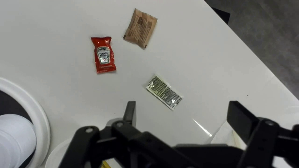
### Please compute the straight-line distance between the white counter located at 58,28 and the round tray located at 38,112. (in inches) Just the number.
6.5

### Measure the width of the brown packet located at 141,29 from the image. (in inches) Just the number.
1.9

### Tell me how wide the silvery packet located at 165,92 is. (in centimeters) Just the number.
3.7

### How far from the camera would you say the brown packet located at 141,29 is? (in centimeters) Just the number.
33.6

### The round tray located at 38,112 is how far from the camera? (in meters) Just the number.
0.328

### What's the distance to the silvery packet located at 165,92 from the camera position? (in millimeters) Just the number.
364

